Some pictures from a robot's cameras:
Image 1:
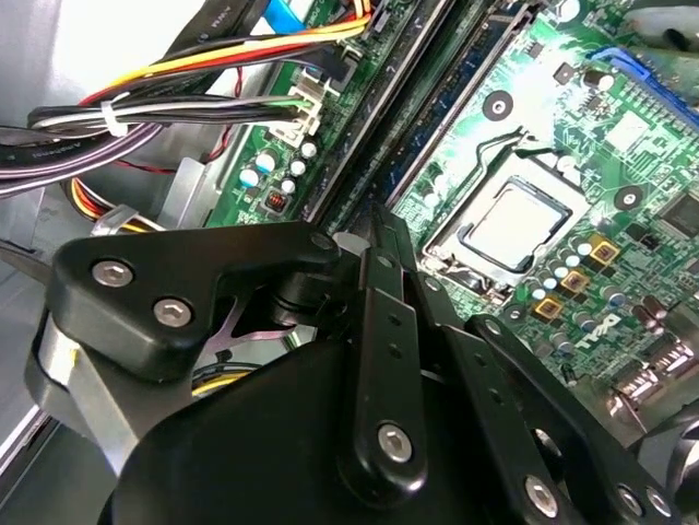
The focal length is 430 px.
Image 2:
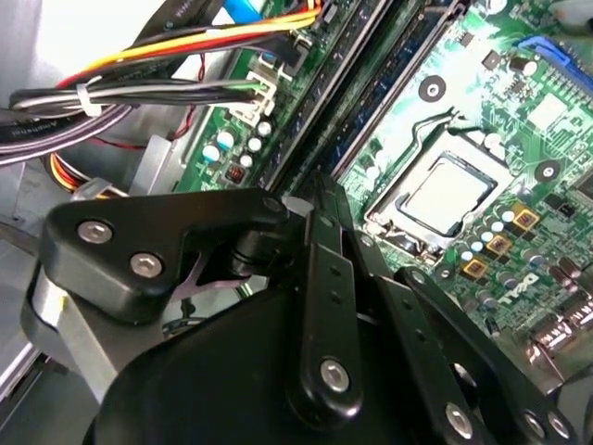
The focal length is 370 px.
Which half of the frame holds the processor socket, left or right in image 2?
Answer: Right
